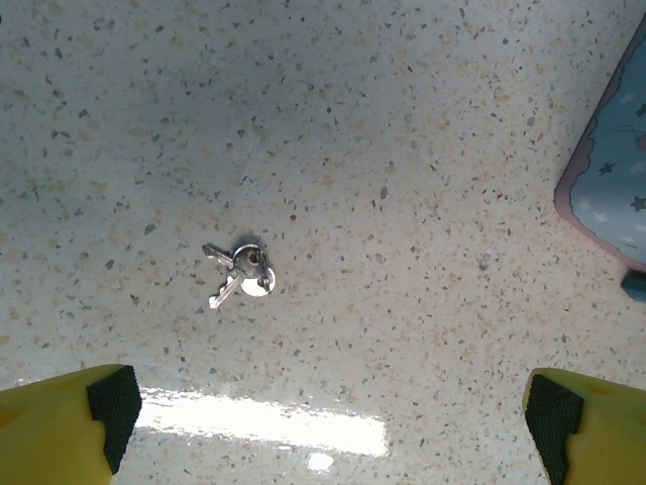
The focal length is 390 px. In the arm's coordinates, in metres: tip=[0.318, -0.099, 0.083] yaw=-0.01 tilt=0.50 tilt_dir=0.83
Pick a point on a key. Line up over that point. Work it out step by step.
Key: pixel (239, 273)
Spot straight below the gripper: (269, 307)
Offset right in the picture: about -0.011 m
Offset up in the picture: about 0.015 m
Picture right, in the arm's axes = (cos(yaw), sin(yaw)) = (cos(-0.01), sin(-0.01)) = (1.000, -0.010)
Picture up, in the arm's axes = (-sin(yaw), cos(yaw)) = (0.010, 1.000)
Move = offset right * picture right + offset up * picture up = -0.011 * (1.000, -0.010) + 0.015 * (0.010, 1.000) = (-0.011, 0.015) m
Goal = tip + move = (0.318, -0.099) + (-0.011, 0.015) = (0.307, -0.084) m
Length of the move = sqrt((-0.011)^2 + 0.015^2) = 0.019 m
Already lined up (within 0.02 m)? 0.019 < 0.02, so yes
